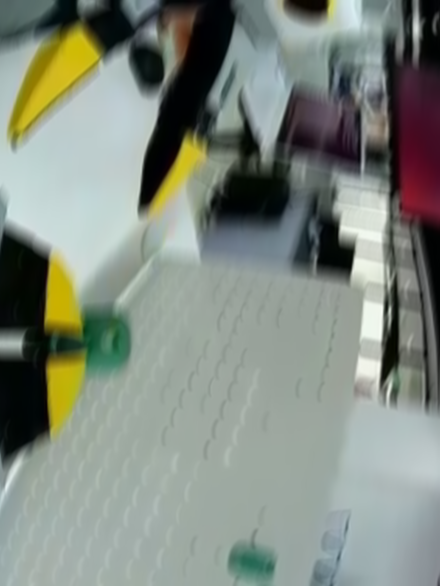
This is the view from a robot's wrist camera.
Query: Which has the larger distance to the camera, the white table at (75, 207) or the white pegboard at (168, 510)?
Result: The white table
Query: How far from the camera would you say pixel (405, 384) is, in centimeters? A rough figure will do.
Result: 329 centimeters
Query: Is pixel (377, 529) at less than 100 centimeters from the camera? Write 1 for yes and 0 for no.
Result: 0
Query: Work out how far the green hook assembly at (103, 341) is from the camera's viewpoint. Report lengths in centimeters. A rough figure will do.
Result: 12 centimeters
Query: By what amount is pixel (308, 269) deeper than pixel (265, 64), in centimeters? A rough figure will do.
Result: 212 centimeters
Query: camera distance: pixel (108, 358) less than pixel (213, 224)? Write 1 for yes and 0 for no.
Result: 1
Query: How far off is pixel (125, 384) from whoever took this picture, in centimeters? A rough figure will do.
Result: 40 centimeters
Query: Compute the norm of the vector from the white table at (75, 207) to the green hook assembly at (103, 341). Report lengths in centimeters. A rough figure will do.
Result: 34 centimeters
